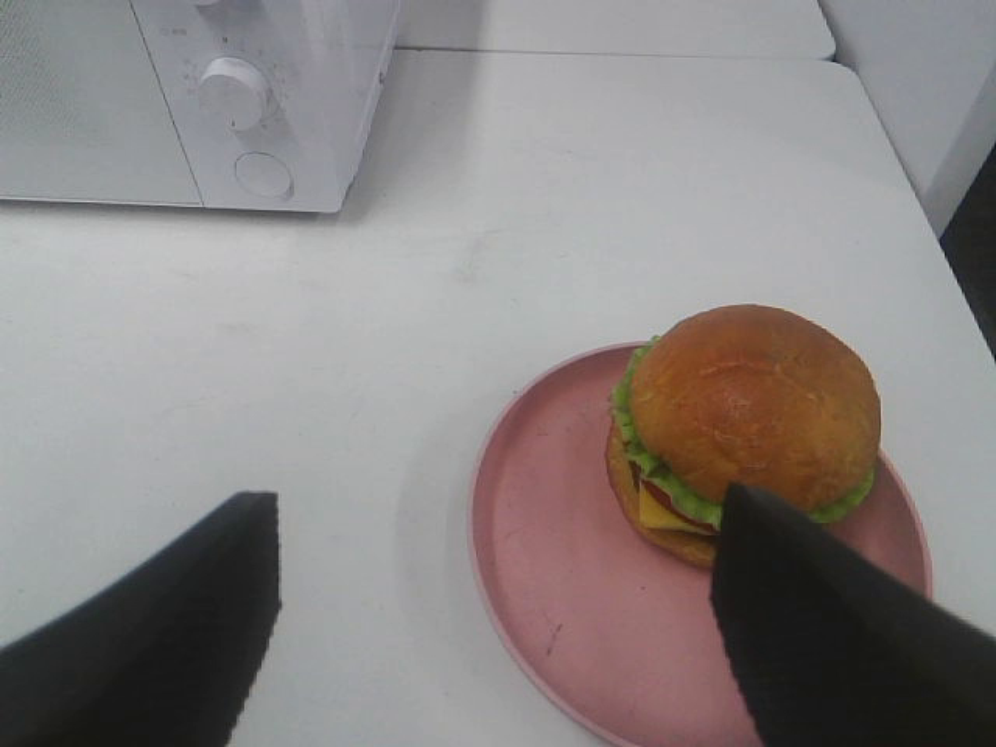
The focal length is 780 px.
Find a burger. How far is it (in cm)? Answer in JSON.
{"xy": [747, 417], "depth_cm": 31.1}
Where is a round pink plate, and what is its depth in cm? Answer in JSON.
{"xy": [561, 592], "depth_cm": 36.3}
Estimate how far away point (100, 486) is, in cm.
40.3
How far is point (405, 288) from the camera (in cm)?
49.7
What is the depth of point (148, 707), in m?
0.08
